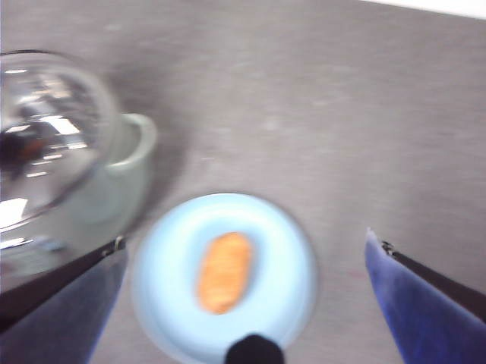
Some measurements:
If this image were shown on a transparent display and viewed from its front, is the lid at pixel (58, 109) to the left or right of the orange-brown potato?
Left.
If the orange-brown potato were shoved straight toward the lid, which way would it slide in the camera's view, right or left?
Left.
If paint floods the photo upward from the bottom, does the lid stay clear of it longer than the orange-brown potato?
Yes.
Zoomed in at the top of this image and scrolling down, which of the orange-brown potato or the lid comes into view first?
The lid.
